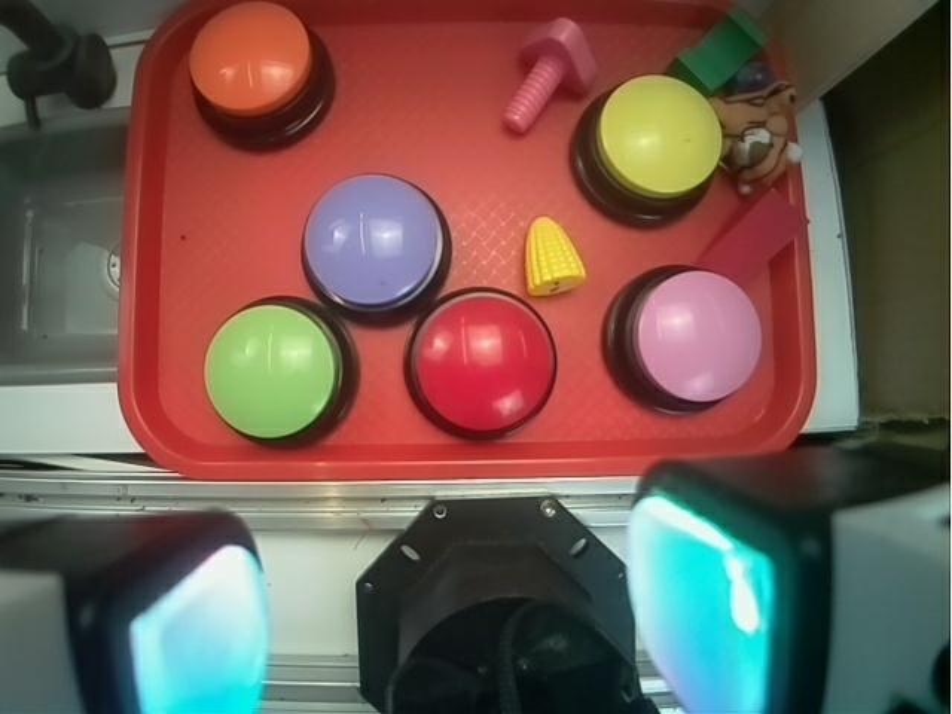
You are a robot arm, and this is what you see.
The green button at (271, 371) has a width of 7.3 cm.
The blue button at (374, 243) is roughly 7.4 cm across.
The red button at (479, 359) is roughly 7.9 cm across.
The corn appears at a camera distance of 26.4 cm.
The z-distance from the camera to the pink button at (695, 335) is 26.3 cm.
